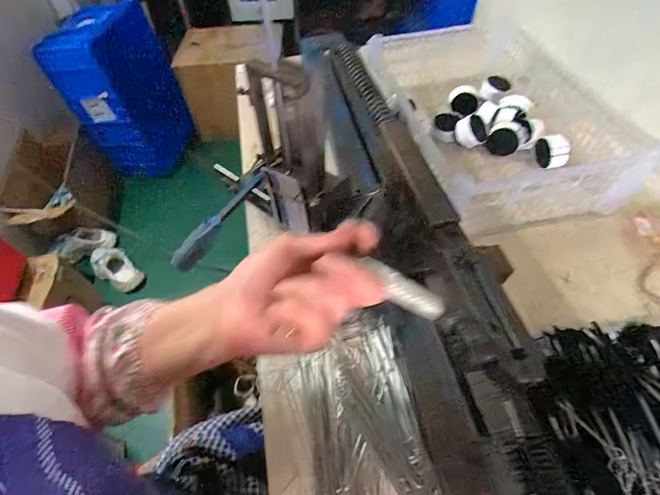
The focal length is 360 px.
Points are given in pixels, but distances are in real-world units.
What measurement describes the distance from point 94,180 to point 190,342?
48.12 inches

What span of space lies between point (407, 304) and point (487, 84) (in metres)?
0.59

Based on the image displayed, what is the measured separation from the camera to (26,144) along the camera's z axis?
1104mm

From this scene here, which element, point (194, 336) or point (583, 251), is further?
point (583, 251)

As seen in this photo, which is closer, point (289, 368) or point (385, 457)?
point (385, 457)

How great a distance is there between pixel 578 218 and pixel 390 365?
352mm

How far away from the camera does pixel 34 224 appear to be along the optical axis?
1.21 m

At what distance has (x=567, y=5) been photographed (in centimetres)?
60.4

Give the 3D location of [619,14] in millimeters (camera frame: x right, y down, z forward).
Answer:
(434, -352, 552)

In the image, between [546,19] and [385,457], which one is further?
[546,19]

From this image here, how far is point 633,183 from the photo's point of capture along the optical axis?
0.49 meters

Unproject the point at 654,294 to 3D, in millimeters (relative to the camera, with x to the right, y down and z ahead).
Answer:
(392, 56, 459)

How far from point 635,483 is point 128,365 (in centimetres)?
44.1

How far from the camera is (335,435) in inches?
15.05

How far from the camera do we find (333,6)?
7.028 ft

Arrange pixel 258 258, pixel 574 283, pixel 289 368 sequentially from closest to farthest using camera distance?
pixel 258 258 < pixel 289 368 < pixel 574 283

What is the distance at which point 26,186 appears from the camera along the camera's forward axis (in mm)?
1166

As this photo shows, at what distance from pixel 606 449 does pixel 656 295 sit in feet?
0.76

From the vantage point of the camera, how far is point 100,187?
121.8 cm

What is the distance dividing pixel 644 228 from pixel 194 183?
1.17 m

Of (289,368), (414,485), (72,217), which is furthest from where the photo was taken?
(72,217)

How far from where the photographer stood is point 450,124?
0.62m

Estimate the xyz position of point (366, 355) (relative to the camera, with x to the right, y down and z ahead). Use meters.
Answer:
(0.041, 0.126, 0.427)
